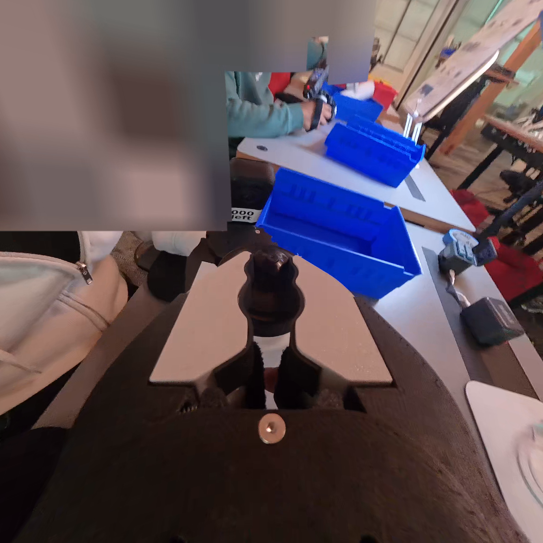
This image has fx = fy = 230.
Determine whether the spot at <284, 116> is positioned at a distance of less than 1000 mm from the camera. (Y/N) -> Y.
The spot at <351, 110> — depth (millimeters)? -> About 1144 mm.
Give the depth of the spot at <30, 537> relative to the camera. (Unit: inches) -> About 1.5 in.
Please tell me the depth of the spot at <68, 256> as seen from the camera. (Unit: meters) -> About 0.253 m.
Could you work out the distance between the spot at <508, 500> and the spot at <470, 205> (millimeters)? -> About 2711 mm.
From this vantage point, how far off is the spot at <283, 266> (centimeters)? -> About 13.2 cm.
